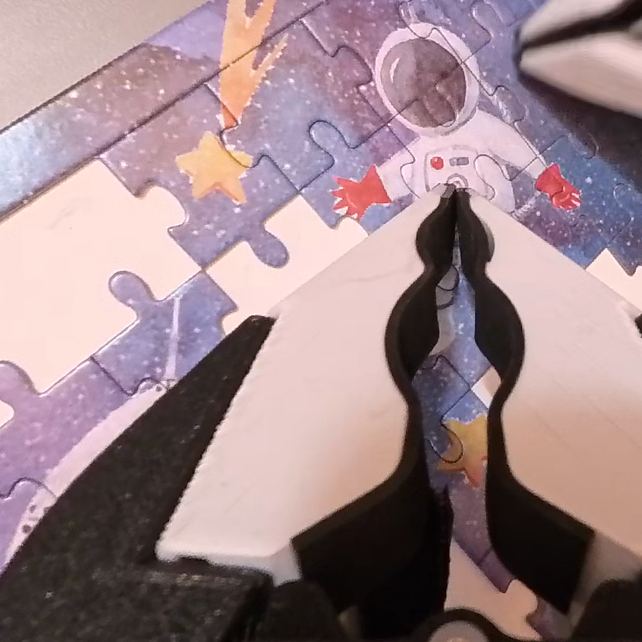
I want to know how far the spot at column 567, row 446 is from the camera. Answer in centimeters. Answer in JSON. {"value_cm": 7.2}
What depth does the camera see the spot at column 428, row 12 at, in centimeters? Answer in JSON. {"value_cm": 15.0}
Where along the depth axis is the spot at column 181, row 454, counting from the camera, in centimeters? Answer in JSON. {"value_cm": 8.1}
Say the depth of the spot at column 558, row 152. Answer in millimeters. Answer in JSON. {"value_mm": 154}
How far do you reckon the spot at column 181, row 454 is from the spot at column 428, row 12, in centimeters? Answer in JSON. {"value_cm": 12.4}
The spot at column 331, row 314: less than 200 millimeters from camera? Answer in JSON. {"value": true}
